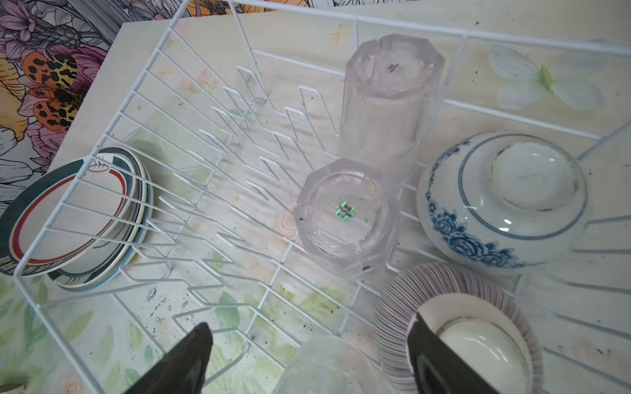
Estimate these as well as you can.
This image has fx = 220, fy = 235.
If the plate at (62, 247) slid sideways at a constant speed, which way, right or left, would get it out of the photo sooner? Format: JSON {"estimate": "left"}
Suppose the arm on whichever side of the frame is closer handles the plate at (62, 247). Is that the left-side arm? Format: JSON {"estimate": "yes"}
